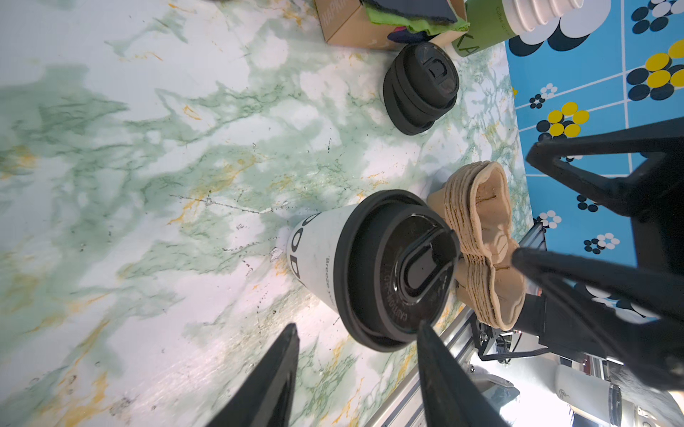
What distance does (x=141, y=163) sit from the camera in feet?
0.52

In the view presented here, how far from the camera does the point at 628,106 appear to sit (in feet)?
1.59

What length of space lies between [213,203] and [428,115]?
239mm

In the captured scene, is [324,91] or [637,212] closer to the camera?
[637,212]

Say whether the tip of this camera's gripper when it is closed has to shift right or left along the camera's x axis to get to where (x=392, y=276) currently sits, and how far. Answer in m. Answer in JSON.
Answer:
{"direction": "right", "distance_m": 0.019}

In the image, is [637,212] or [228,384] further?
[228,384]

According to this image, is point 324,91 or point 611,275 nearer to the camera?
point 611,275

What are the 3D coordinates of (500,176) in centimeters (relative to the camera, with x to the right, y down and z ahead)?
(19.4, -2.6, 32.4)

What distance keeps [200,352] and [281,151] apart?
15.7cm

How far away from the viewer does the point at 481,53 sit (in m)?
0.48

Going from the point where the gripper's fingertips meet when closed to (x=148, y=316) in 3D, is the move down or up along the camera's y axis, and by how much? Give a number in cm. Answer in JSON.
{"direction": "down", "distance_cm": 2.2}

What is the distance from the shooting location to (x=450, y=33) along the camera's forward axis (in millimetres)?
309

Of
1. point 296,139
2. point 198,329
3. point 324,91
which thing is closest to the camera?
point 198,329

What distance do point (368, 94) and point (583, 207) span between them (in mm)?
619

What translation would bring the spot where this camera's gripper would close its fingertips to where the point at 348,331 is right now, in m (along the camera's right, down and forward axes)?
(-0.003, 0.013, 0.028)

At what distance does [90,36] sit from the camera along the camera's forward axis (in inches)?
5.76

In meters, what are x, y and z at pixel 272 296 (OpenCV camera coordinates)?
(-0.072, 0.079, 0.205)

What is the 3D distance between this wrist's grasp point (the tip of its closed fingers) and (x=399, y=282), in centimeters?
4.0

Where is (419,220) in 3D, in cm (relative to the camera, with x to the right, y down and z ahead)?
(3.6, 1.2, 13.9)

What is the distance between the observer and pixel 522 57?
1.943 ft

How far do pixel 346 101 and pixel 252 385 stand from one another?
24.8 centimetres

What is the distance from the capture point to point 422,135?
1.133 feet

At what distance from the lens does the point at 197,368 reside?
0.560 feet

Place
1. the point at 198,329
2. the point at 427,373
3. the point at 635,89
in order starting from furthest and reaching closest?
1. the point at 635,89
2. the point at 198,329
3. the point at 427,373

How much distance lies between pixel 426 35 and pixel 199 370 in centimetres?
37.4

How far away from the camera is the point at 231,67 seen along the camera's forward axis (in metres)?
0.19

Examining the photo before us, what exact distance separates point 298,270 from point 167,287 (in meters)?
0.09
